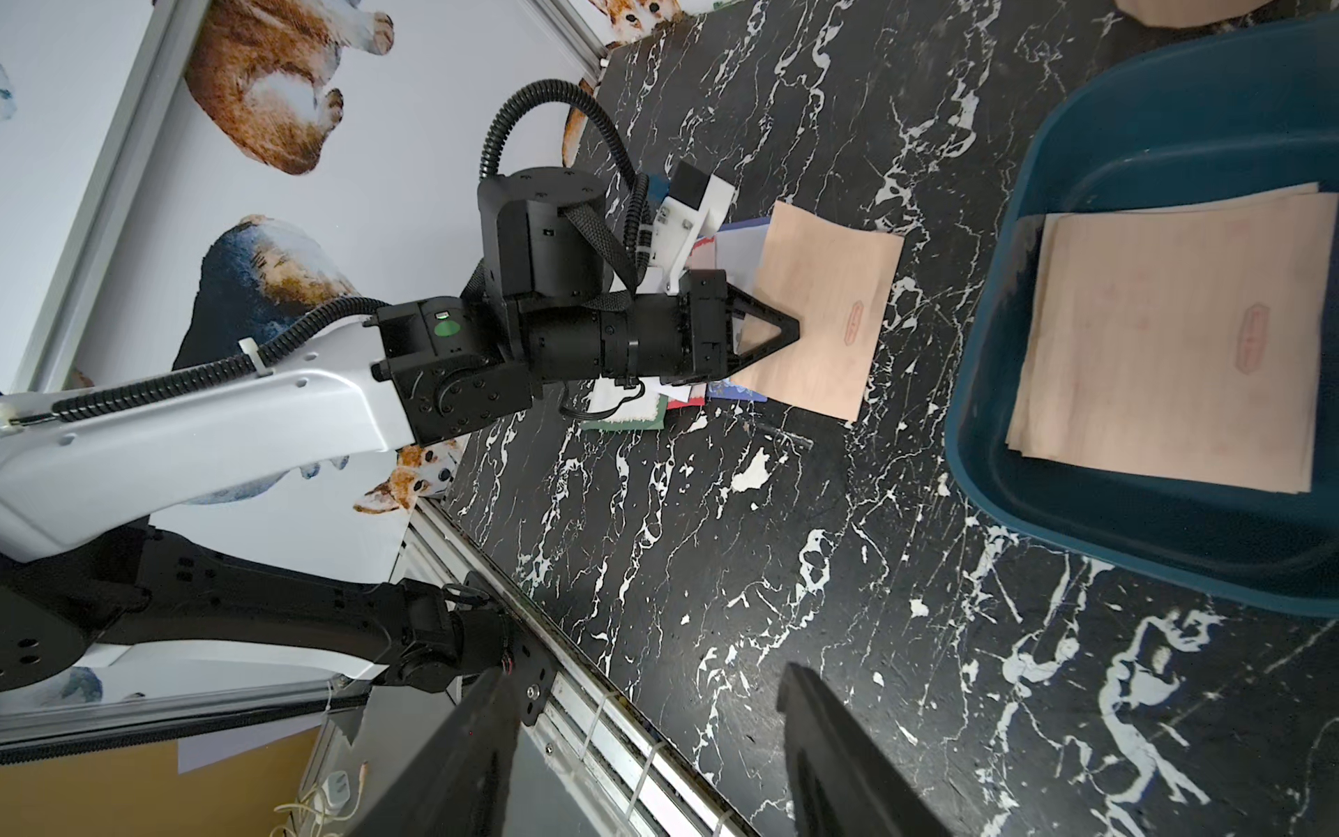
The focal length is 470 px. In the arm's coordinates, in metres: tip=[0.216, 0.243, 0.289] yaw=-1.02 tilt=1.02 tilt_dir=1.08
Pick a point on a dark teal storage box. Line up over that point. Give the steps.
Dark teal storage box: at (1178, 117)
Going straight down, the gripper lands at: (928, 641)
Offset right in the picture ≈ 0.172 m
Offset up in the picture ≈ 0.253 m
Picture right, in the arm's axes = (cos(yaw), sin(yaw)) = (cos(-1.02), sin(-1.02)) = (0.523, -0.852)
Picture up, in the arm's axes = (-sin(yaw), cos(yaw)) = (0.852, 0.523)
Move = offset right · picture right + offset up · picture up = 0.172 · (0.523, -0.852) + 0.253 · (0.852, 0.523) = (0.306, -0.014) m
New position = tip + move = (0.216, 0.243) + (0.306, -0.014) = (0.522, 0.229) m
Length of the move = √(0.306² + (-0.014)²) = 0.306 m
Lined up before moving (within 0.02 m)? 0.306 ≥ 0.02, so no
